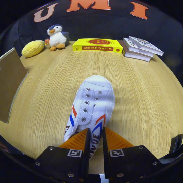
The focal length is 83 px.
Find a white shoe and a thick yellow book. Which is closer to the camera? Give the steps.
White shoe: pixel (91, 106), depth: about 14.5 cm
Thick yellow book: pixel (97, 45), depth: about 34.4 cm
Comparison: 14.5 < 34.4
Closer: white shoe
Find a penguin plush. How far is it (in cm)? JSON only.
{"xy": [57, 37], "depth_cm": 33.3}
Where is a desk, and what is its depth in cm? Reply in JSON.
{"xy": [147, 96], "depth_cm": 21.1}
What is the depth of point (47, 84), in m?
0.23
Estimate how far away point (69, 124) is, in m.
0.13
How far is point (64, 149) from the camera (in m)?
0.07
